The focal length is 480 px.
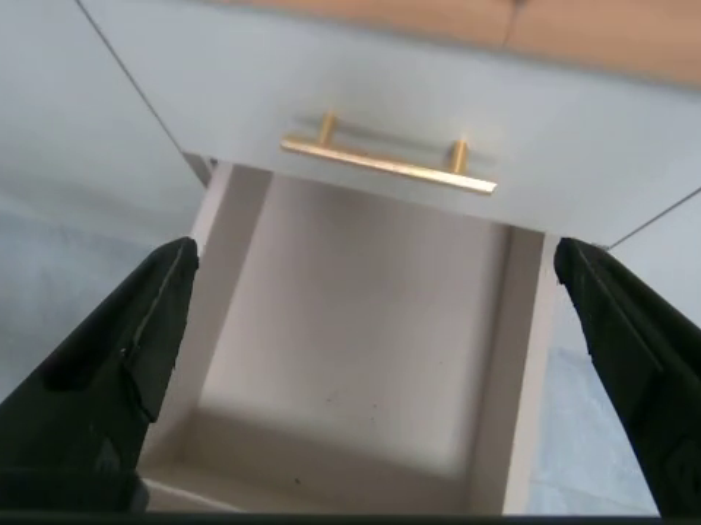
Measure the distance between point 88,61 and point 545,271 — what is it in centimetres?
42.1

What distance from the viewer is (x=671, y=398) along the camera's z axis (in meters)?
0.082

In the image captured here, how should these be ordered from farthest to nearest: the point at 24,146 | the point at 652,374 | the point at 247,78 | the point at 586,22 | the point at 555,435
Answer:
the point at 555,435, the point at 24,146, the point at 247,78, the point at 586,22, the point at 652,374

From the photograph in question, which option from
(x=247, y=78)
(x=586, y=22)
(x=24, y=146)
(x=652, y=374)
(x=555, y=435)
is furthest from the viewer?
(x=555, y=435)

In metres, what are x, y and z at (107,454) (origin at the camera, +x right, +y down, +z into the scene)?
(-0.040, 0.032, 0.078)

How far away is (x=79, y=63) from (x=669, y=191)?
436 mm

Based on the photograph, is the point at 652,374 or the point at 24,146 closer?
the point at 652,374

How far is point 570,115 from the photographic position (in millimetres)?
286

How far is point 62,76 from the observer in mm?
359

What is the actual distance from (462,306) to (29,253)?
0.922 m

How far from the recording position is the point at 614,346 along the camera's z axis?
98 mm

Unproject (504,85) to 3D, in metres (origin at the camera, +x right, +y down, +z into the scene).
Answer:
(0.087, -0.101, 0.271)

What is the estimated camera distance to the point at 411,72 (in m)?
0.275

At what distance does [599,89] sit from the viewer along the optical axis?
25.8 centimetres

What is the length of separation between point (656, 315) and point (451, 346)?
0.502m

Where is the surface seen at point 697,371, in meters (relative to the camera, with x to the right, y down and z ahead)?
(0.059, 0.019, 0.081)

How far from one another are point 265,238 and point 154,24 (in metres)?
0.352

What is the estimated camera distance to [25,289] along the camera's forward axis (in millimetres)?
980

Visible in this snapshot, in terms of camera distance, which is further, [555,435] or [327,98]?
[555,435]

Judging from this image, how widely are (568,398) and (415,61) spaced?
828 mm

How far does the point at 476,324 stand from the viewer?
1.925 feet

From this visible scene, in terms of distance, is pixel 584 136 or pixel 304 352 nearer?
pixel 584 136

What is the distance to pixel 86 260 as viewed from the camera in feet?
3.276
